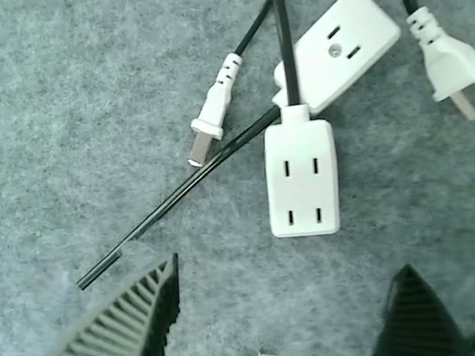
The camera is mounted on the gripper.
Would sliding the loose white two-prong plug a little rightward in the image bring it nearer to the white outlet block at <301, 178>?
a. yes b. no
a. yes
If you swept your eyes down from the top edge of the picture, which of the loose white two-prong plug or the white outlet block at <301, 178> would you come to first?
a. the white outlet block b. the loose white two-prong plug
b. the loose white two-prong plug
If a cursor that belongs on the loose white two-prong plug sat on the white outlet block at <301, 178> instead, which way would it be off, left or right?
a. right b. left
a. right
If the robot must leave behind whichever item appears nearer the bottom of the photo, which of the loose white two-prong plug or the white outlet block at <301, 178> does it take?
a. the white outlet block b. the loose white two-prong plug
b. the loose white two-prong plug
